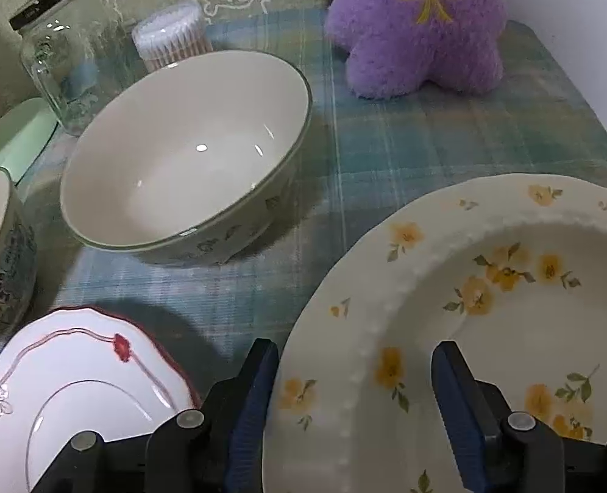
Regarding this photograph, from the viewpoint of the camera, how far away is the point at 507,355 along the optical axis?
0.120 metres

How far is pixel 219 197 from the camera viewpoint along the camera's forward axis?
0.193 metres

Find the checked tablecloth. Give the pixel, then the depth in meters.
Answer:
(411, 154), 0.217 meters

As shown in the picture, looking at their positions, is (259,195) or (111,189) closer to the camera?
(259,195)

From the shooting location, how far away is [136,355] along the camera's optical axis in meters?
0.147

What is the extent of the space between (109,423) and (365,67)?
10.34 inches

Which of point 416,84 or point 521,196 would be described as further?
point 416,84

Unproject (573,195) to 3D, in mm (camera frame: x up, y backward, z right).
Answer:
(22, -123, 109)

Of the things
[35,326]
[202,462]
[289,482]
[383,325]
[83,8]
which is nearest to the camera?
[202,462]

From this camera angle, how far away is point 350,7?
216mm

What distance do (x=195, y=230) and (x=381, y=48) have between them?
0.179 meters

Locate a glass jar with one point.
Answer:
(58, 56)

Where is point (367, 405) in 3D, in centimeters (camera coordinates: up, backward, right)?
(-4.7, -10.3, 1.8)

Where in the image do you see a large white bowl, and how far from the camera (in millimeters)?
[186,154], 200 millimeters

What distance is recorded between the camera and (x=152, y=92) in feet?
0.610

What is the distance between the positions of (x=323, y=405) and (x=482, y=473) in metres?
0.051

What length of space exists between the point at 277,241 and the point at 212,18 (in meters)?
0.288

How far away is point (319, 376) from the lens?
0.348ft

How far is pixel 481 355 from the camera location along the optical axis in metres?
0.122

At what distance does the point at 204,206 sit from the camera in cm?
19.3

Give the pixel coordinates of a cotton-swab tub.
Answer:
(170, 35)
